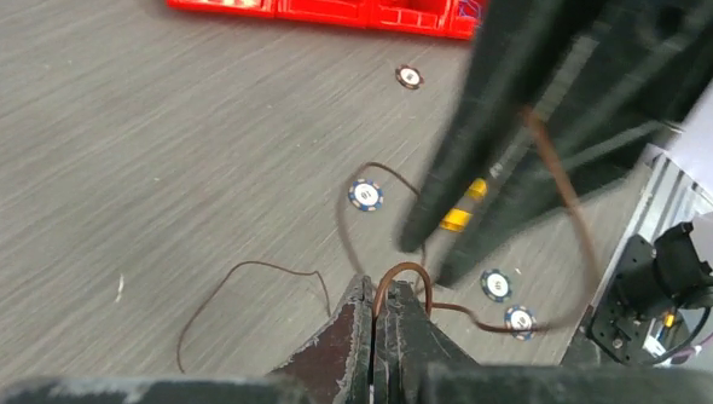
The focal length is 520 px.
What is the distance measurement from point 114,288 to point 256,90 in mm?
270

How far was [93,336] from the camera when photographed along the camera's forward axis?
1.398 ft

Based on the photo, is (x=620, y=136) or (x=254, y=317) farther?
(x=254, y=317)

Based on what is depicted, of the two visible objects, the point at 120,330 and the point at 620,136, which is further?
the point at 120,330

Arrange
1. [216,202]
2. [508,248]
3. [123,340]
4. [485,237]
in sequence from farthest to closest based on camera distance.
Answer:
[508,248]
[216,202]
[123,340]
[485,237]

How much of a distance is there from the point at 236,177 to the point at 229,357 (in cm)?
18.3

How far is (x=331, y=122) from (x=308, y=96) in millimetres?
43

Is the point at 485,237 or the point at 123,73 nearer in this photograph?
the point at 485,237

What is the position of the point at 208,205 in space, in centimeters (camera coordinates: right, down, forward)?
(-14.3, 0.3, 51.7)

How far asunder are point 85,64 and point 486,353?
50.8cm

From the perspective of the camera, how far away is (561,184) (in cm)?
14.3

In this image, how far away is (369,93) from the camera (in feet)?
2.19

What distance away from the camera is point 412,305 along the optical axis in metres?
0.12

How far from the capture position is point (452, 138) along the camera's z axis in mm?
136

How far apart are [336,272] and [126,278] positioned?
191mm

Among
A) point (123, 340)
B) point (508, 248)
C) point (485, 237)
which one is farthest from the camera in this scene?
point (508, 248)

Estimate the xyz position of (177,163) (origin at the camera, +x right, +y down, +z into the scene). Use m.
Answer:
(-0.176, -0.037, 0.528)

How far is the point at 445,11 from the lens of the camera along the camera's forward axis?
28.34 inches

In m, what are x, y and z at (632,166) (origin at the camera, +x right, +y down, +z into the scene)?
(0.090, -0.012, 0.164)

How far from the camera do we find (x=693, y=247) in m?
0.53

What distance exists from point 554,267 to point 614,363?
13.0cm

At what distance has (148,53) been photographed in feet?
1.91

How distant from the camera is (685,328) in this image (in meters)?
0.65
